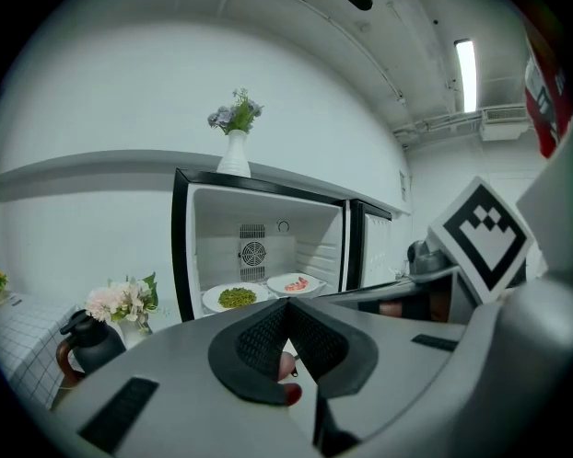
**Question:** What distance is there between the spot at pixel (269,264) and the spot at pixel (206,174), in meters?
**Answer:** 0.379

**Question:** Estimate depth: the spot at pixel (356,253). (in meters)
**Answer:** 0.366

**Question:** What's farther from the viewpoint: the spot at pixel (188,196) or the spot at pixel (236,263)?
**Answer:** spot at pixel (236,263)

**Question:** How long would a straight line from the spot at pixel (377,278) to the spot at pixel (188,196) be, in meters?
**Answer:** 0.683

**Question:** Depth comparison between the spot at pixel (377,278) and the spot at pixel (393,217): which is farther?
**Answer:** spot at pixel (393,217)

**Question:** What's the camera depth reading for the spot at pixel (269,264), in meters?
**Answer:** 0.498

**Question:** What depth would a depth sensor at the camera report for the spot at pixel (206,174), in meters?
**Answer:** 0.194

